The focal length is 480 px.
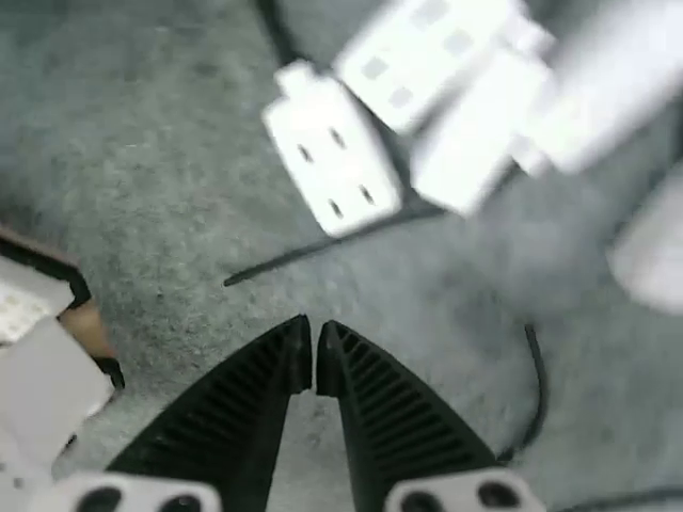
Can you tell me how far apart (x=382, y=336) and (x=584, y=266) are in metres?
0.089

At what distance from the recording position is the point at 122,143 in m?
0.185

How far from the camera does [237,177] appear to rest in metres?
0.188

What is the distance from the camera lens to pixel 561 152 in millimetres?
151

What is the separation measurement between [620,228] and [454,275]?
0.212 ft

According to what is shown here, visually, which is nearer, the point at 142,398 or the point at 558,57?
the point at 558,57

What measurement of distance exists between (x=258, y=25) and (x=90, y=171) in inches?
3.58

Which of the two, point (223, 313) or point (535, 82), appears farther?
point (223, 313)

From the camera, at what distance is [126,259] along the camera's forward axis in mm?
211

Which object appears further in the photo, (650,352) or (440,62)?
(650,352)

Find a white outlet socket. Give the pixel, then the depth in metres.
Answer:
(332, 176), 0.171 metres

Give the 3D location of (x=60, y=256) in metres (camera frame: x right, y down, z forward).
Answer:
(-0.129, 0.000, 0.214)

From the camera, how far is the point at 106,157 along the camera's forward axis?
189 mm

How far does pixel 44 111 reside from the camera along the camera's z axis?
0.597 ft

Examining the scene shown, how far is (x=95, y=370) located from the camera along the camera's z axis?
0.230m

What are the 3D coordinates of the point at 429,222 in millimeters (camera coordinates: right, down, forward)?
(30, -13, 189)

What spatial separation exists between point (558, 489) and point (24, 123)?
0.305m

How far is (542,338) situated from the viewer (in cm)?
21.2
